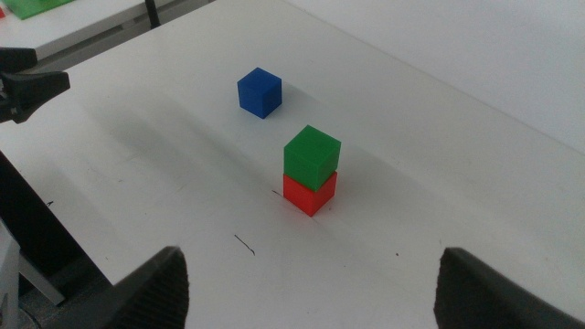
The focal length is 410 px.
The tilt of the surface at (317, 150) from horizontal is 2°.
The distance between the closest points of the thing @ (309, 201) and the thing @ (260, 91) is 14.9 centimetres.
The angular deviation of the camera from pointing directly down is 41°.
